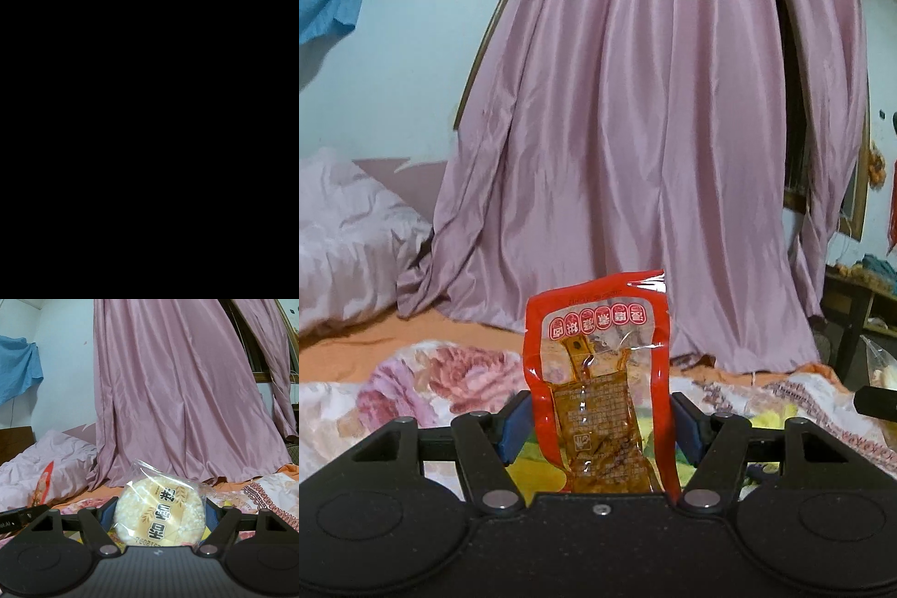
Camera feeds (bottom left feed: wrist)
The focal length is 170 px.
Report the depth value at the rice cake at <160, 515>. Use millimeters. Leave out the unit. 111
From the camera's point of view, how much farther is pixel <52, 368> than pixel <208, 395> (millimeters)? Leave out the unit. 578
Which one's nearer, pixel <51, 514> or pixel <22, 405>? pixel <51, 514>
